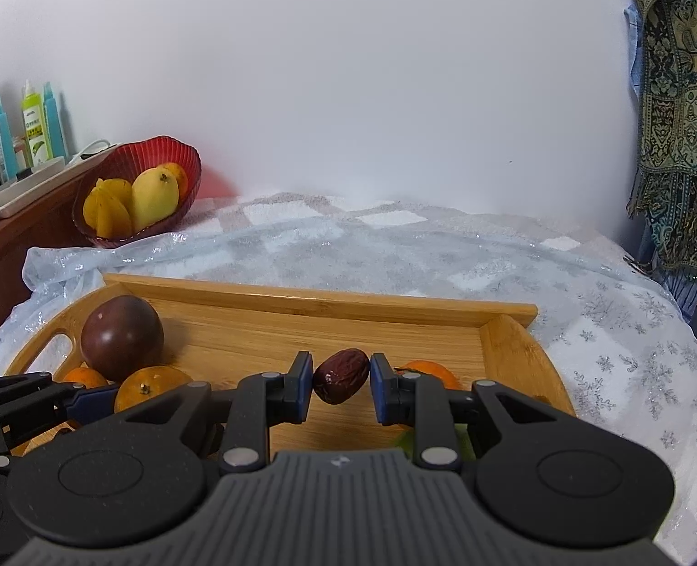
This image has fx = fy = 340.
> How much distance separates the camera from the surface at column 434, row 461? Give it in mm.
56 millimetres from the camera.
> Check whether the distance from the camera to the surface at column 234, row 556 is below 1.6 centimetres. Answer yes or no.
No.
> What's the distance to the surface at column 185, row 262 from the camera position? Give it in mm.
Depth: 343 millimetres.
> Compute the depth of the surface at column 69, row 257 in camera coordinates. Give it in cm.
That's 31.8 centimetres.
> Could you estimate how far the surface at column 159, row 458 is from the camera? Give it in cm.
Roughly 4.9 centimetres.
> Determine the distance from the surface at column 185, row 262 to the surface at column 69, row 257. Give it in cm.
Somewhere around 17.2 centimetres.
